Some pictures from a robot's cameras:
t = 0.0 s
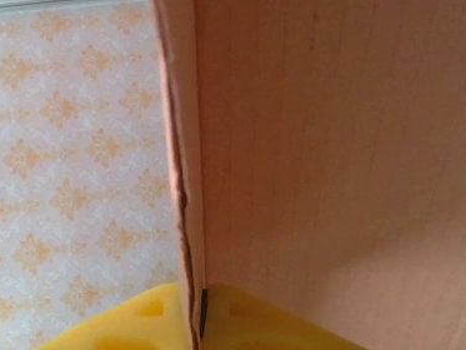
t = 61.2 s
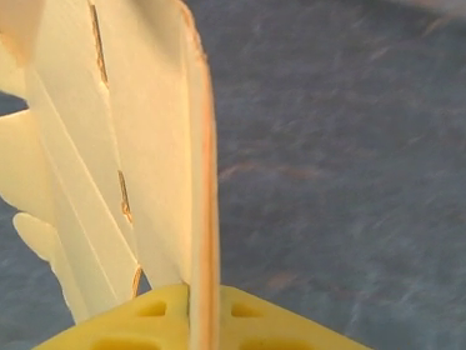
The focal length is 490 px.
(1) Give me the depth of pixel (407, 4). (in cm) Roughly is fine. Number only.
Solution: 53
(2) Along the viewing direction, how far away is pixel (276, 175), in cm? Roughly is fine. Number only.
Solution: 45
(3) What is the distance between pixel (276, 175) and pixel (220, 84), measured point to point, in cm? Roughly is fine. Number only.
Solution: 13
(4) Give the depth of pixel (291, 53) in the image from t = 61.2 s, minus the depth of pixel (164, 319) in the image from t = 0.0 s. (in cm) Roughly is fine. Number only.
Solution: 45
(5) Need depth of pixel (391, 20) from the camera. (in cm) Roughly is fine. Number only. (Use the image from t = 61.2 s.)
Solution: 53
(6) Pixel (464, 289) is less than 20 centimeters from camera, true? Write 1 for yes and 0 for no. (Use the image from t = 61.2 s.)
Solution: 0
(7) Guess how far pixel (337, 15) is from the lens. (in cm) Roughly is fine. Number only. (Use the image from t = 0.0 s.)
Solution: 8
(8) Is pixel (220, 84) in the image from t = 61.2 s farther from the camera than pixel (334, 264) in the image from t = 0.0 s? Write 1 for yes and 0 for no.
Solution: 1
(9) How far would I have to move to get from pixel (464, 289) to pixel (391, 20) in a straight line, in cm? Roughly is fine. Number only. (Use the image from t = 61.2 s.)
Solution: 29
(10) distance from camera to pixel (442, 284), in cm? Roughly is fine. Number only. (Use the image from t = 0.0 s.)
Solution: 12
